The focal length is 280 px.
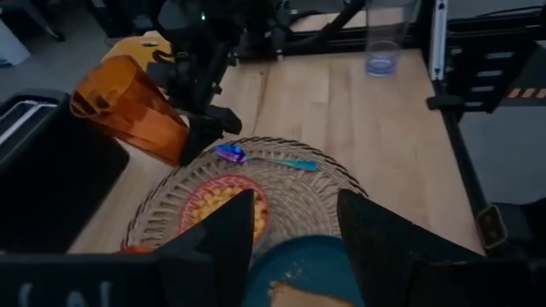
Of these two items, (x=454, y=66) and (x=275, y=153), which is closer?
(x=275, y=153)

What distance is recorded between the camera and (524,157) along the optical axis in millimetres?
1407

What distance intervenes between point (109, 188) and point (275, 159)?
31.2 cm

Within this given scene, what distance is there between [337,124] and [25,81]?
10.913ft

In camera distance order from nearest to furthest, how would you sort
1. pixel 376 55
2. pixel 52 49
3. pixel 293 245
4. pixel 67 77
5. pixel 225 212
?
pixel 225 212
pixel 293 245
pixel 376 55
pixel 67 77
pixel 52 49

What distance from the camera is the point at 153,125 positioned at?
1.109 ft

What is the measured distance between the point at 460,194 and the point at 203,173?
406 mm

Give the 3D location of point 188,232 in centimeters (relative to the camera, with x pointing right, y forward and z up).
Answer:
(-2.2, 7.0, -1.9)

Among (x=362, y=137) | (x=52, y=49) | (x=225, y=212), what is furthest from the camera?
(x=52, y=49)

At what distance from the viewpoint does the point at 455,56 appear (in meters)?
0.620

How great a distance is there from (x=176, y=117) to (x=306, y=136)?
23.8 centimetres

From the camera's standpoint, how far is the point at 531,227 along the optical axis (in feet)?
1.015

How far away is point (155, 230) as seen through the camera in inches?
17.01

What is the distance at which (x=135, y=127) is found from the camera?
324 mm

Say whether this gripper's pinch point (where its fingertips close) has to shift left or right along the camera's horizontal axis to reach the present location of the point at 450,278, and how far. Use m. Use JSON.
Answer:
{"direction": "right", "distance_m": 0.021}

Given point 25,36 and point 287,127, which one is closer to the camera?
point 287,127

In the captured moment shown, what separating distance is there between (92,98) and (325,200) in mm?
333

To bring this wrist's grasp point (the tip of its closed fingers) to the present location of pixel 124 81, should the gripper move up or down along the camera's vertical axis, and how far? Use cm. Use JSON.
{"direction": "up", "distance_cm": 10.5}

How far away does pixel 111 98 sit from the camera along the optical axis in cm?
30.8

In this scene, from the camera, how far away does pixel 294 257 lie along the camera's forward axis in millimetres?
363

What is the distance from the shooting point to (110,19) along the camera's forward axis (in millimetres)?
2738

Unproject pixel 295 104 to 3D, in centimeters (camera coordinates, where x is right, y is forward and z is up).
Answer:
(4.3, 56.8, 10.7)

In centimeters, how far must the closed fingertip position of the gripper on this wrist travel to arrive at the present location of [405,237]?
4.8

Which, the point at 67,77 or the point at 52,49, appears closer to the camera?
the point at 67,77

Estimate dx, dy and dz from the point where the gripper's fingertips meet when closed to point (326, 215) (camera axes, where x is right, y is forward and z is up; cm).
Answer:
(6.6, 29.7, -6.7)

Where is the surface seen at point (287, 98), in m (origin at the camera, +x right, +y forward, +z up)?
(0.026, 0.583, 0.123)

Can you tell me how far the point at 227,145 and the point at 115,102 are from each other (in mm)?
216
